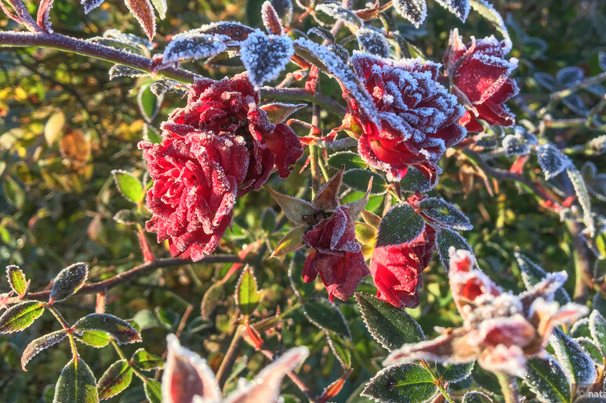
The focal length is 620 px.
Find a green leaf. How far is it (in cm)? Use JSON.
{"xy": [109, 327], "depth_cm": 23.4}
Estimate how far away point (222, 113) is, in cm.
18.4
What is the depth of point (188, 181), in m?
0.18
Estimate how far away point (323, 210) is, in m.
0.20
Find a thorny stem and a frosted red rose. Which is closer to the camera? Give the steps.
Thorny stem: pixel (145, 270), depth ≈ 26.4 cm
Frosted red rose: pixel (194, 187), depth ≈ 18.2 cm
Depths: 18.2 < 26.4
Closer to the camera: frosted red rose
